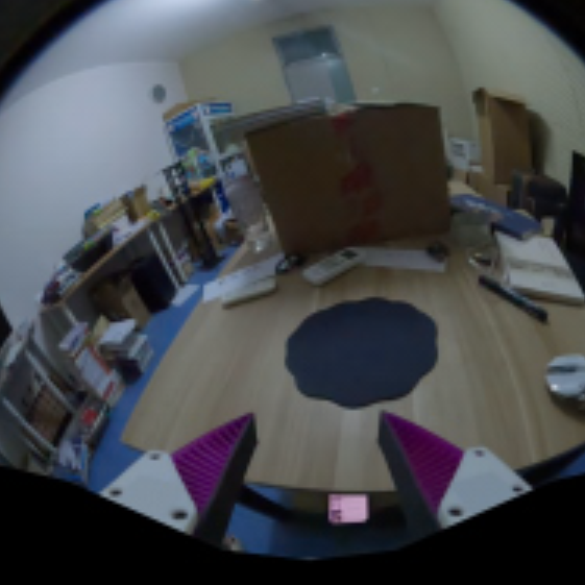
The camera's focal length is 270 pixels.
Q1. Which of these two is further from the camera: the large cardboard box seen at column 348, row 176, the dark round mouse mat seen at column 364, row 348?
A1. large cardboard box

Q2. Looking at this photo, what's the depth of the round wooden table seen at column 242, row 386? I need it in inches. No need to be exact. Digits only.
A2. 14

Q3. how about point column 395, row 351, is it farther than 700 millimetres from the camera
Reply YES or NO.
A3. NO

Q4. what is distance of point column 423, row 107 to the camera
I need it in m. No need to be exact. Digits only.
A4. 0.42

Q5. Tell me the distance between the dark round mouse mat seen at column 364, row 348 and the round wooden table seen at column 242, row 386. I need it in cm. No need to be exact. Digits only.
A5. 18

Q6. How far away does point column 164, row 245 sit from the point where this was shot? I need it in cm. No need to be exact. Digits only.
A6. 244

